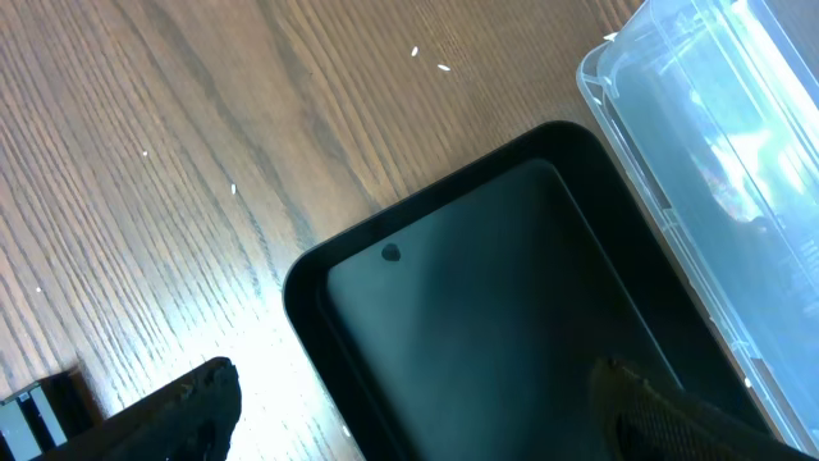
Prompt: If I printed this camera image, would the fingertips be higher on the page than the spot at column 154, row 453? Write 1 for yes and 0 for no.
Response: 1

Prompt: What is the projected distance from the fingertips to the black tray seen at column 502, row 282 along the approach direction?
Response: 142 mm

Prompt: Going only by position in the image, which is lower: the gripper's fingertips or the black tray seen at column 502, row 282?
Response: the gripper's fingertips

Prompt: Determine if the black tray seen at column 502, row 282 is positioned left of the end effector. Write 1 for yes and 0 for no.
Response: 0

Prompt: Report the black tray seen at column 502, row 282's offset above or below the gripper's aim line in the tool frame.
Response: down: 67 mm

